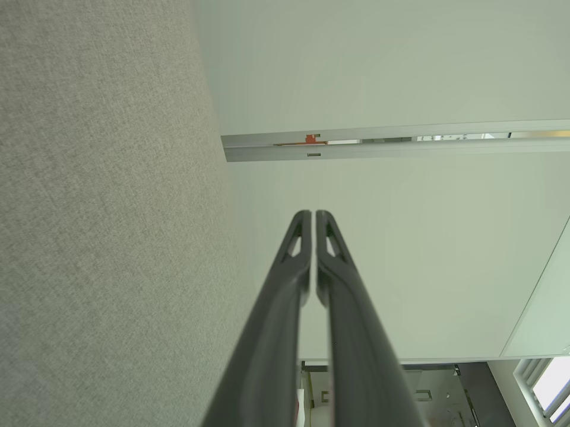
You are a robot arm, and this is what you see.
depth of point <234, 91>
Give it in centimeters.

The depth is 68.0 centimeters.

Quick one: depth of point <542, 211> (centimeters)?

It's roughly 75.9 centimeters from the lens.

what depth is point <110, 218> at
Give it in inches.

About 7.8 inches from the camera.

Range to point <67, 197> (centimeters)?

Point <67, 197> sits about 16.9 centimeters away.

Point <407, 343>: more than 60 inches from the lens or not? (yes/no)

no

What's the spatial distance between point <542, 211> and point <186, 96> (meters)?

Just about 0.958 meters.

